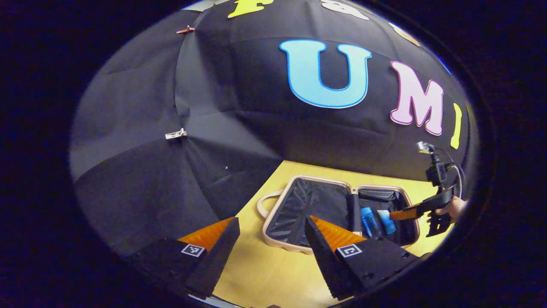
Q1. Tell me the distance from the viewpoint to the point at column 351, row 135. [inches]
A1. about 18.6 in

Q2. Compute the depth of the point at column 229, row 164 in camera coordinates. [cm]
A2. about 66.8 cm

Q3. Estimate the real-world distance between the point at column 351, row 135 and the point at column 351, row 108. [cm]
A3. about 12.9 cm

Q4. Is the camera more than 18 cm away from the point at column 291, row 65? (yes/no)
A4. yes

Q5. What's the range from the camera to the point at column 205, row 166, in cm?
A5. about 57.7 cm

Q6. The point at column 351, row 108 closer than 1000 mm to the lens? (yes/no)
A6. yes

